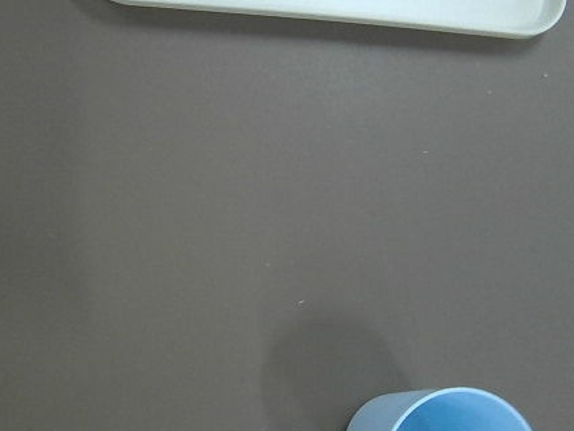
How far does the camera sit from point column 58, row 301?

32.0 cm

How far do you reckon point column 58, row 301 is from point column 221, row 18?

18.6 cm

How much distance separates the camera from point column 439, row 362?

35.8 cm

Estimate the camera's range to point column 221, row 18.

36.8 cm

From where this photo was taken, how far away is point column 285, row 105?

36.6 cm

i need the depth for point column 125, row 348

32.2 cm

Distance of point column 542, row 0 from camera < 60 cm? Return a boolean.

true

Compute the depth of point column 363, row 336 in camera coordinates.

35.1 cm

